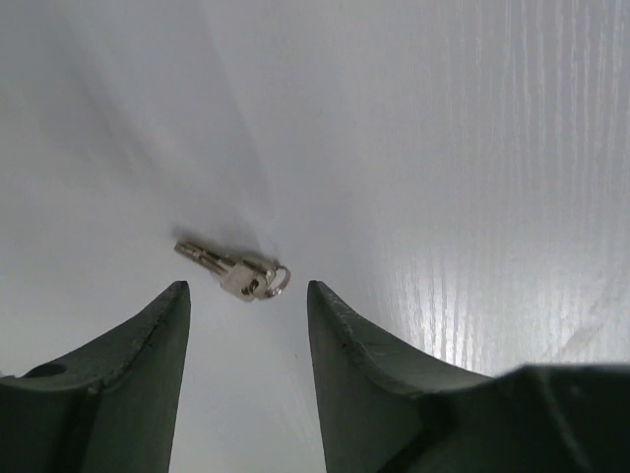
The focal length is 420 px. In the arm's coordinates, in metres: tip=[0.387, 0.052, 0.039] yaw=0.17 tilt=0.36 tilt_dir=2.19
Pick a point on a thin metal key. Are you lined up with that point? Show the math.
Thin metal key: at (244, 271)
Where the gripper would land: (260, 243)
Offset right in the image ≈ -0.006 m
Offset up in the image ≈ -0.014 m
Image right, in the arm's axes = (cos(yaw), sin(yaw)) = (cos(0.17), sin(0.17)) = (0.986, 0.169)
Image up, in the arm's axes = (-sin(yaw), cos(yaw)) = (-0.169, 0.986)
Move = offset right × image right + offset up × image up = -0.006 × (0.986, 0.169) + (-0.014) × (-0.169, 0.986) = (-0.004, -0.015) m
Goal = tip + move = (0.387, 0.052) + (-0.004, -0.015) = (0.383, 0.037) m
Distance to move = √((-0.004)² + (-0.015)²) = 0.016 m
Lined up (within 0.02 m)? 0.016 < 0.02, so yes
